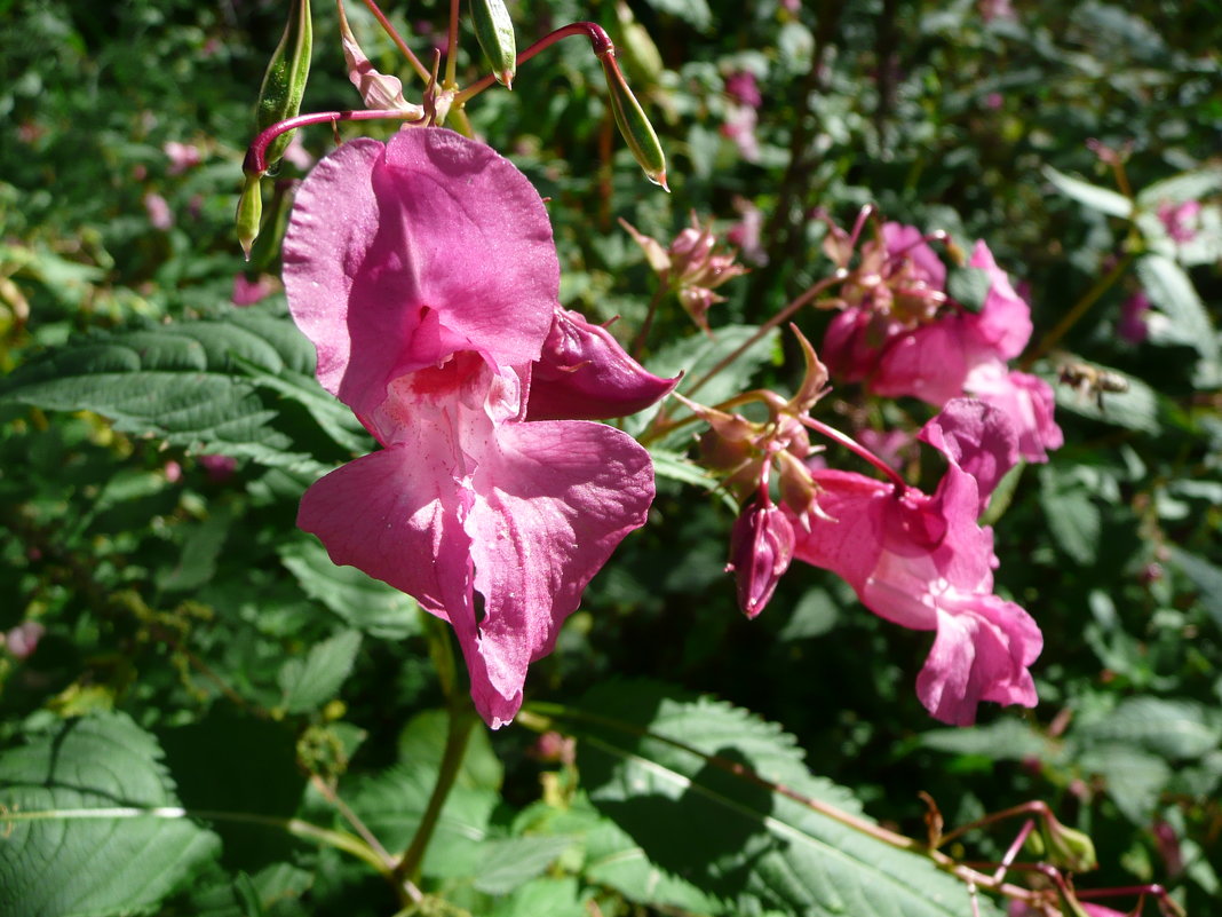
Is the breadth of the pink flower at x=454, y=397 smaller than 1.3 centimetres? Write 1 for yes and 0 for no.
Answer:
0
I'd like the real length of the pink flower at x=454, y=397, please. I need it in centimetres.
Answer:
3.9 centimetres
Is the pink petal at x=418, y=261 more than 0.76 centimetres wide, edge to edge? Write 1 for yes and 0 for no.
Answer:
1
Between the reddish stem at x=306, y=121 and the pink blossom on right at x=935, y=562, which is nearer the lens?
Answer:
the reddish stem
